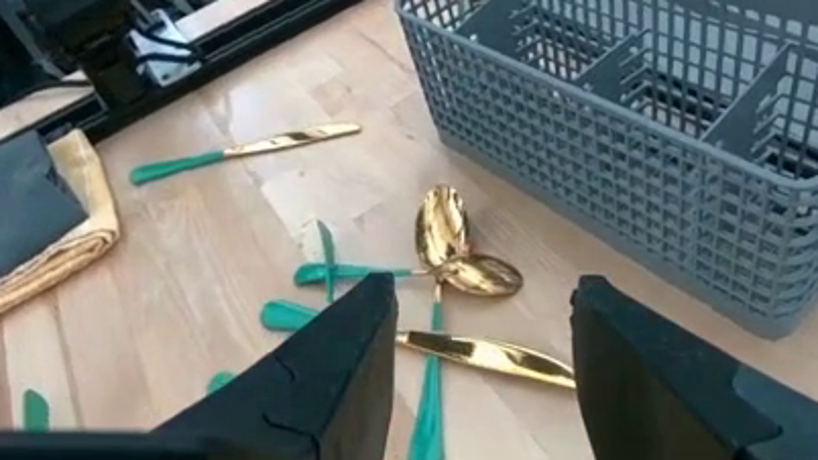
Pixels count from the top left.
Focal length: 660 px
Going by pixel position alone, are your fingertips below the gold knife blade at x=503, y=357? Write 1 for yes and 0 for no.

0.

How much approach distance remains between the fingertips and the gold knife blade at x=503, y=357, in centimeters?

24.9 cm or so.

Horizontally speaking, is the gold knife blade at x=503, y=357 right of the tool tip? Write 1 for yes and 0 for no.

1

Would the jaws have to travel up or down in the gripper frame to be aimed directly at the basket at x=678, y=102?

The gripper should go down.

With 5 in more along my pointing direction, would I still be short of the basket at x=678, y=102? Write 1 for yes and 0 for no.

1

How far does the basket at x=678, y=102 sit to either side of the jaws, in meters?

Looks like 0.161 m to the right.

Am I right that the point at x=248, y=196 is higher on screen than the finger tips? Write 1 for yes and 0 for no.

1.

